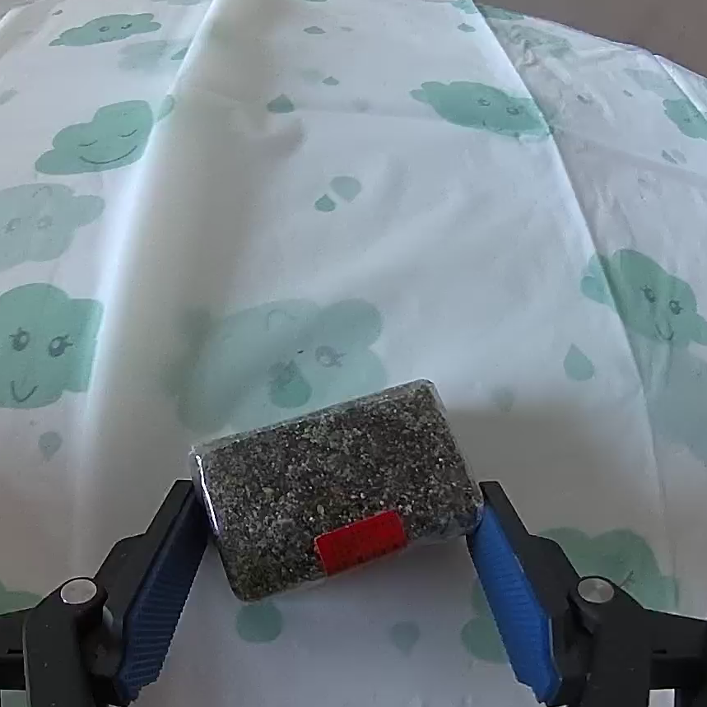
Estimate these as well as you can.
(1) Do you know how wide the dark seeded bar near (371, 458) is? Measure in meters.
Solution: 0.033
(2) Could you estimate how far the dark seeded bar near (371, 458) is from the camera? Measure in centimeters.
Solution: 10.5
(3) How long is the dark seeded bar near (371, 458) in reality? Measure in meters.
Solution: 0.054
